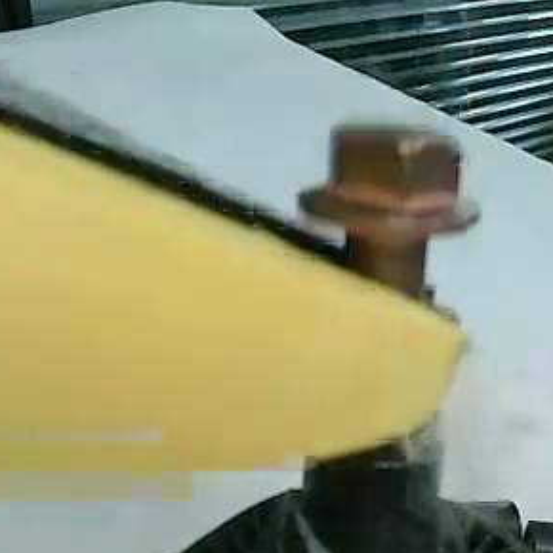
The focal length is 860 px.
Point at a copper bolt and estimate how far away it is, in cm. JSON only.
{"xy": [389, 189], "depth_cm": 9.5}
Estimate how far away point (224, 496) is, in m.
0.29
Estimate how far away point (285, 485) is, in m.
0.30
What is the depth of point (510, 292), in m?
0.43
